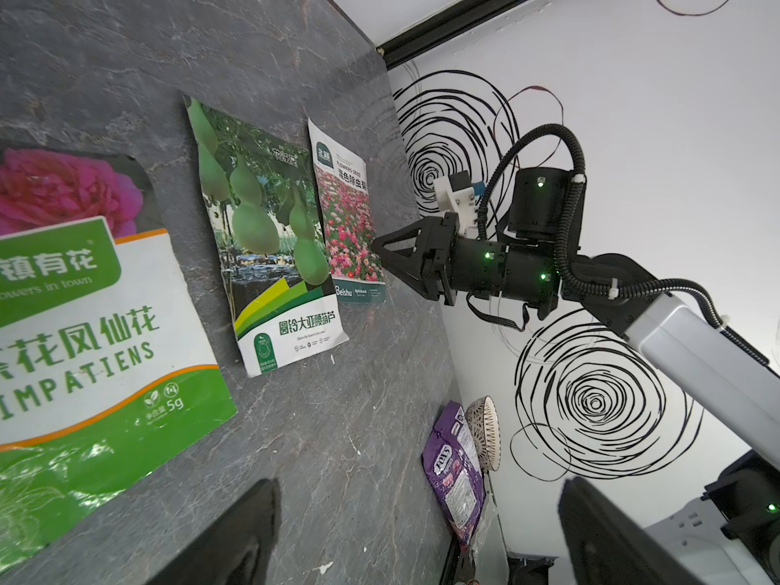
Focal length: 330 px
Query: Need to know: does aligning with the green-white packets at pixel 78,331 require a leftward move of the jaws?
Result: Yep
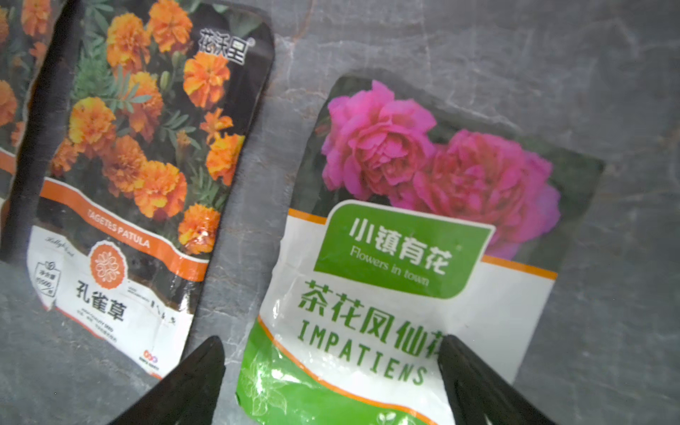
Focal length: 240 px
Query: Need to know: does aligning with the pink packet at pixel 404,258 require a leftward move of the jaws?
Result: Nope
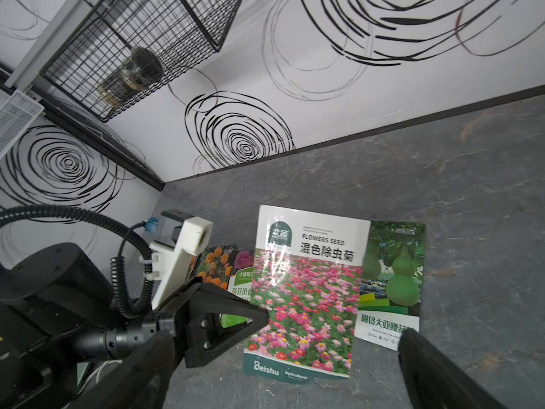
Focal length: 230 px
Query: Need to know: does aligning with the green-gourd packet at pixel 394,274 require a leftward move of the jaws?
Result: Nope
